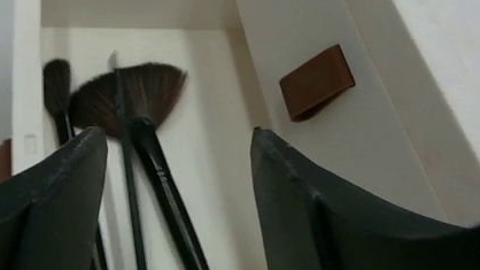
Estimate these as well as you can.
To hide the small round brush located at (56,86), which half of the photo should you cover, the right or left? Answer in JSON.
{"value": "left"}

After the small round brush located at (56,86) and the fan brush located at (140,93) trade places, the small round brush located at (56,86) ends up on which side of where it started in the image, left or right? Answer in JSON.
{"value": "right"}

